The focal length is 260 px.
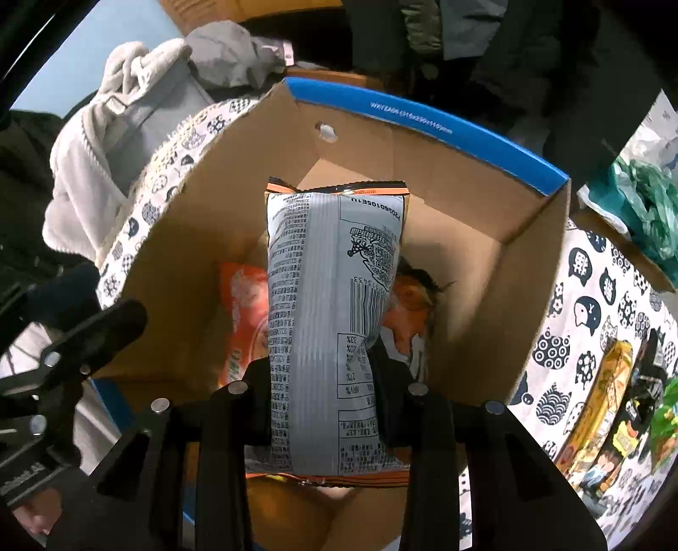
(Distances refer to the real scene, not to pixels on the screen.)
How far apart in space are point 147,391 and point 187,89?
438 millimetres

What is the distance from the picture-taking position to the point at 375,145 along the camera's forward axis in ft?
0.636

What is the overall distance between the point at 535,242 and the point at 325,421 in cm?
15.8

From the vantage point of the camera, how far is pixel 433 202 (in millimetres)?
216

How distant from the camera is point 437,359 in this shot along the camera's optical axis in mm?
188

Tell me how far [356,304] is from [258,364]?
41 millimetres

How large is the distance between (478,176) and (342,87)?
0.114m

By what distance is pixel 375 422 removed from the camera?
68 mm

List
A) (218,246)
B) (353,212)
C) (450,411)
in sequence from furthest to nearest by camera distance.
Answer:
1. (218,246)
2. (353,212)
3. (450,411)

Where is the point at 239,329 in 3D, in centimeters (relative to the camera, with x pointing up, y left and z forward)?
(-4.1, 6.7, 18.8)

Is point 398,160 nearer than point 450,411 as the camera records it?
No

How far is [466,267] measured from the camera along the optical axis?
0.661 feet

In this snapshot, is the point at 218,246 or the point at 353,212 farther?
the point at 218,246

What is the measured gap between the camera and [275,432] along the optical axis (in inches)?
2.60

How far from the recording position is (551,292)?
0.086 m

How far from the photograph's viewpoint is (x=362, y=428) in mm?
66

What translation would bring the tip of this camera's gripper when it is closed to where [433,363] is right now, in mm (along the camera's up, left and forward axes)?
(-34, -83, 58)

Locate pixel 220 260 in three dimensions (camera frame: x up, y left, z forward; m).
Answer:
(0.012, 0.098, 0.223)

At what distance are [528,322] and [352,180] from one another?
206mm

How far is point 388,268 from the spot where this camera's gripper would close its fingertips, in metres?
0.052

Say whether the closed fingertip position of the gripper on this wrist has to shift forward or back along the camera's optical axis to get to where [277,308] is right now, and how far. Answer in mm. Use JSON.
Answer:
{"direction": "back", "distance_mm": 40}

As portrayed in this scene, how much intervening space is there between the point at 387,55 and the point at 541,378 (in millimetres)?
499

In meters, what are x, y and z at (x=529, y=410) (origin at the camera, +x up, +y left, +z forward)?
(-0.110, -0.163, 0.143)

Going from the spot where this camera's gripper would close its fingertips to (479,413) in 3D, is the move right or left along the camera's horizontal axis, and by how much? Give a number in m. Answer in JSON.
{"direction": "right", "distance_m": 0.048}

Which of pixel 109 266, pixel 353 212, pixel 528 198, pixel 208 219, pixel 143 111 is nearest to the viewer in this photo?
pixel 353 212

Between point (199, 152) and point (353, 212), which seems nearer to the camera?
point (353, 212)

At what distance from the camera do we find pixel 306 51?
0.577m
